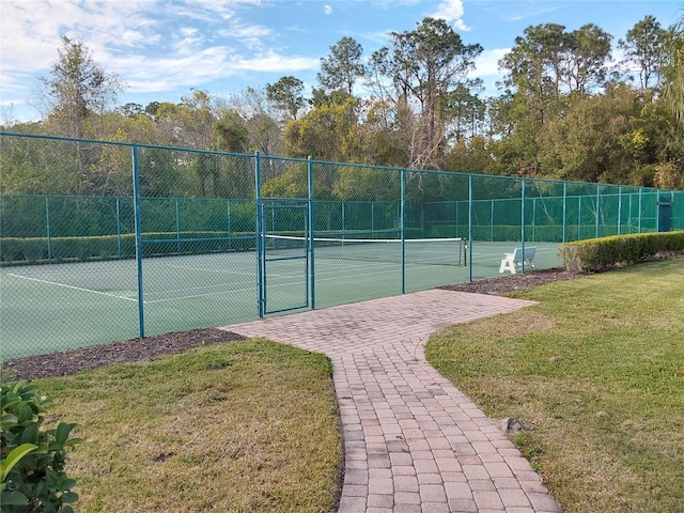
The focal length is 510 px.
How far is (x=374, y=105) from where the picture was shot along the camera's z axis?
30.8 meters

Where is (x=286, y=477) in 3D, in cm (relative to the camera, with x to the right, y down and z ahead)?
(-31, 125, 292)

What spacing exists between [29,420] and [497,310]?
7315 mm

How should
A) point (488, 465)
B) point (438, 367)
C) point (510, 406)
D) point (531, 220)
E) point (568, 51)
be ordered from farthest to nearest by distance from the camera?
1. point (568, 51)
2. point (531, 220)
3. point (438, 367)
4. point (510, 406)
5. point (488, 465)

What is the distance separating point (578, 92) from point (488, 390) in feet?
125

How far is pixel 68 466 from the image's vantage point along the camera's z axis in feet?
9.87

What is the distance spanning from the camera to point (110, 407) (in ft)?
13.1

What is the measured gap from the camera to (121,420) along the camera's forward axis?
3.73 meters

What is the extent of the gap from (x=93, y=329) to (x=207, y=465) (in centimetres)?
512

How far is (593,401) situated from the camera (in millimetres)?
4051

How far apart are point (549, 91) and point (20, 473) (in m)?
42.2

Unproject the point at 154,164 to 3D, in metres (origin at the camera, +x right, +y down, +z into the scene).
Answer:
(-7.60, -3.74, 20.84)

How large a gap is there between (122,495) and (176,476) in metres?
0.30

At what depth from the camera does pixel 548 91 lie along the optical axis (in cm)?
3812

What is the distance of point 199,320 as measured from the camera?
786cm

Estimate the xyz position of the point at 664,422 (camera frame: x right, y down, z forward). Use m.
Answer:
(2.27, 1.17, 3.62)

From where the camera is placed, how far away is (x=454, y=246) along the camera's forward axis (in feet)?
84.1

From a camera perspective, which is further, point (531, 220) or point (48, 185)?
point (531, 220)

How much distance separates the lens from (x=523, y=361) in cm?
516

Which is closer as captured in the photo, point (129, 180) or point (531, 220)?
point (129, 180)

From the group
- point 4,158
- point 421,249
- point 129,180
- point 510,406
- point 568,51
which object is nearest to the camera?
point 510,406

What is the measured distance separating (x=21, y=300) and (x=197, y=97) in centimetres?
2457

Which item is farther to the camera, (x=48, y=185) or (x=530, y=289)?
(x=48, y=185)
